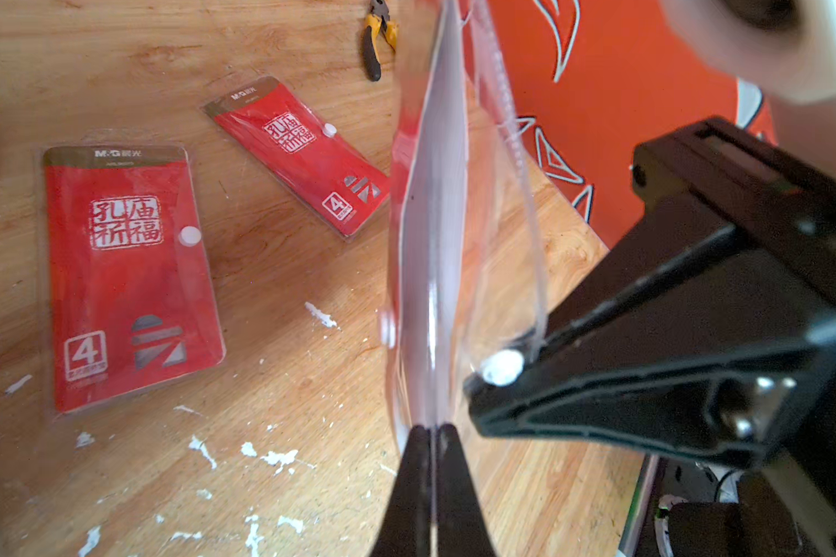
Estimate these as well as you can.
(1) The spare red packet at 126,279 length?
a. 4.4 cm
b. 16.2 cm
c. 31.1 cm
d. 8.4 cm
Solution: b. 16.2 cm
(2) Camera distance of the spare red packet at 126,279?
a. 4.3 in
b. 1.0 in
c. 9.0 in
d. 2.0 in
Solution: c. 9.0 in
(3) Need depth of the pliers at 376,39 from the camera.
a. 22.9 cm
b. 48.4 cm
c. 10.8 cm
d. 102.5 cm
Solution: b. 48.4 cm
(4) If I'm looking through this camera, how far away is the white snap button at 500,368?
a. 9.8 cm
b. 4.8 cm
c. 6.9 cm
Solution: a. 9.8 cm
